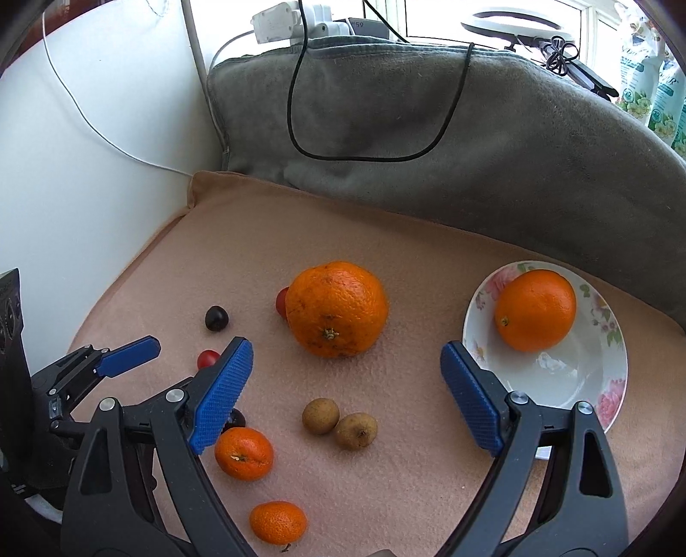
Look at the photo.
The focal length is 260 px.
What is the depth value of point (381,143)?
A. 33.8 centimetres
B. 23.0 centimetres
B.
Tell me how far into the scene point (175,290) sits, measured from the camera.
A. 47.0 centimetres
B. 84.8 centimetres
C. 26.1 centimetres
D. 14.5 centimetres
C.
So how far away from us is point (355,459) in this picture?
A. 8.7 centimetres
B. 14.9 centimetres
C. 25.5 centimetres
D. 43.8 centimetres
B.
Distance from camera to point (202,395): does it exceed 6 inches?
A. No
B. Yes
A.
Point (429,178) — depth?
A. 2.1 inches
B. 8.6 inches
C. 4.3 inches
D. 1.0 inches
B.
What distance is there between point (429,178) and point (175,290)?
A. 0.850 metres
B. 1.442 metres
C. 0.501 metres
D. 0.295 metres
D.
